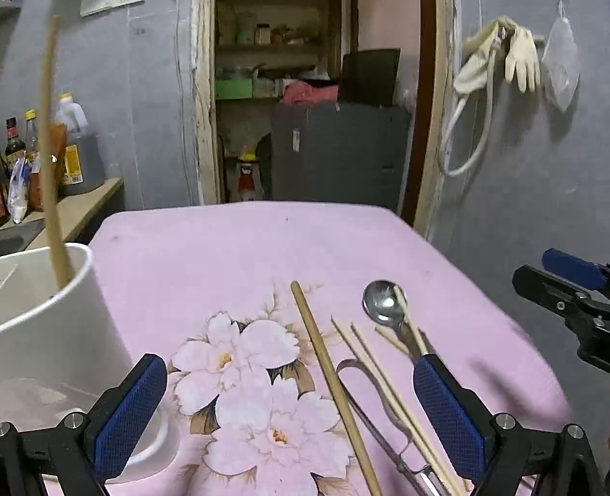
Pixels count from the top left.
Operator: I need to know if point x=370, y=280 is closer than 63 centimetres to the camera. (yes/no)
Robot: Yes
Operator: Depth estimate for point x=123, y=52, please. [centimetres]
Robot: 49.9 centimetres, roughly.
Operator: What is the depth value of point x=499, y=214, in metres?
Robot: About 0.781 metres.
